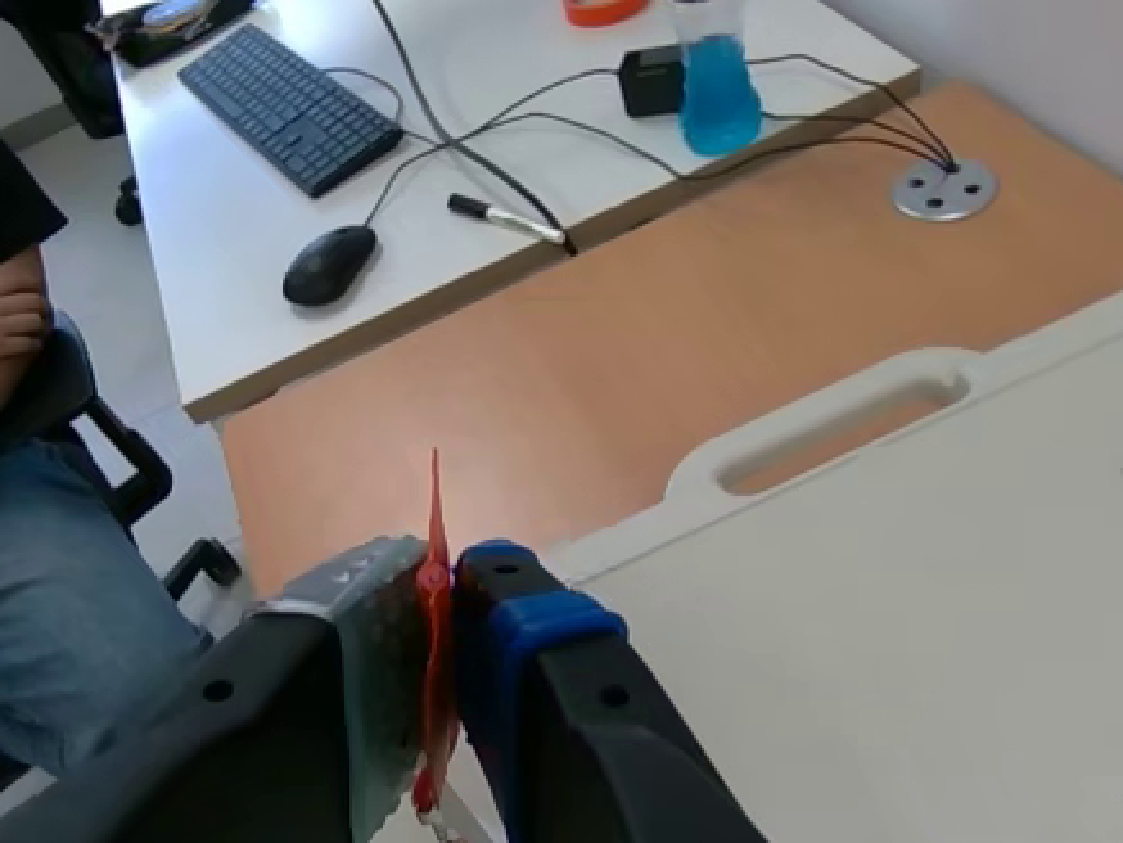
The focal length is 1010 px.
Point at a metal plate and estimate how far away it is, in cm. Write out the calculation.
Pixel: (926, 194)
Edges: (893, 191), (995, 191)
Size in the image = 995 − 893 = 102 px
Real size ≈ 7.5 cm
Depth = focal length × real size / size in the image = 1010 × 7.5 / 102 = 74.3 cm
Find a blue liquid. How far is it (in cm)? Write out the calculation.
Pixel: (720, 111)
Edges: (684, 96), (756, 96)
Size in the image = 756 − 684 = 72 px
Real size ≈ 6.1 cm
Depth = focal length × real size / size in the image = 1010 × 6.1 / 72 = 85.6 cm
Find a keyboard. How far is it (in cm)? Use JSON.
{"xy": [314, 129], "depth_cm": 103.3}
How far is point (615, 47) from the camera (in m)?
1.003
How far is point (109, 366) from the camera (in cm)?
216.1
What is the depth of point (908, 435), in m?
0.371
